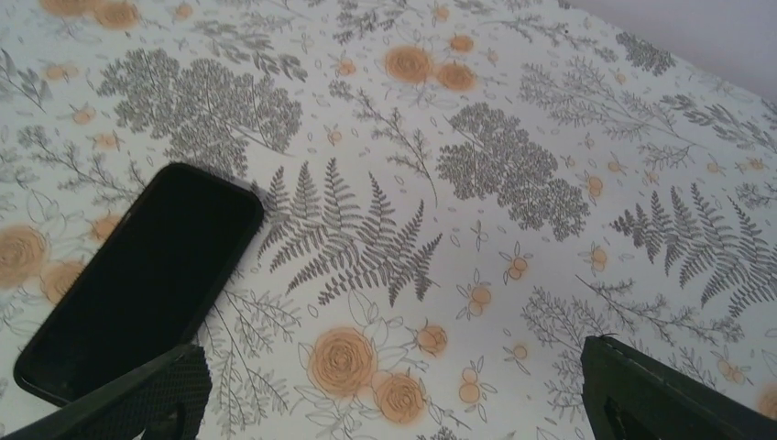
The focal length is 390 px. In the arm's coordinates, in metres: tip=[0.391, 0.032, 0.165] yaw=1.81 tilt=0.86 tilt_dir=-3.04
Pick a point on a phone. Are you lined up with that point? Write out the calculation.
Phone: pixel (130, 312)
Going straight down, the gripper lands at: (360, 381)
Error right in the picture ~ -0.135 m
Error up in the picture ~ 0.036 m
Picture right, in the arm's axes = (cos(yaw), sin(yaw)) = (cos(1.81), sin(1.81)) = (-0.237, 0.972)
Picture up, in the arm's axes = (-sin(yaw), cos(yaw)) = (-0.972, -0.237)
Move = error right * picture right + error up * picture up = -0.135 * (-0.237, 0.972) + 0.036 * (-0.972, -0.237) = (-0.003, -0.140) m
Target = tip + move = (0.391, 0.032) + (-0.003, -0.140) = (0.388, -0.108) m
Distance to move = sqrt((-0.003)**2 + (-0.140)**2) = 0.140 m
Lined up (within 0.02 m)? 0.140 >= 0.02, so no
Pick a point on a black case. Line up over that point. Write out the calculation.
Black case: pixel (252, 229)
Going straight down, the gripper lands at: (360, 381)
Error right in the picture ~ -0.074 m
Error up in the picture ~ 0.091 m
Picture right, in the arm's axes = (cos(yaw), sin(yaw)) = (cos(1.81), sin(1.81)) = (-0.237, 0.972)
Picture up, in the arm's axes = (-sin(yaw), cos(yaw)) = (-0.972, -0.237)
Move = error right * picture right + error up * picture up = -0.074 * (-0.237, 0.972) + 0.091 * (-0.972, -0.237) = (-0.071, -0.093) m
Target = tip + move = (0.391, 0.032) + (-0.071, -0.093) = (0.320, -0.061) m
Distance to move = sqrt((-0.071)**2 + (-0.093)**2) = 0.117 m
Already lined up (within 0.02 m)? 0.117 >= 0.02, so no
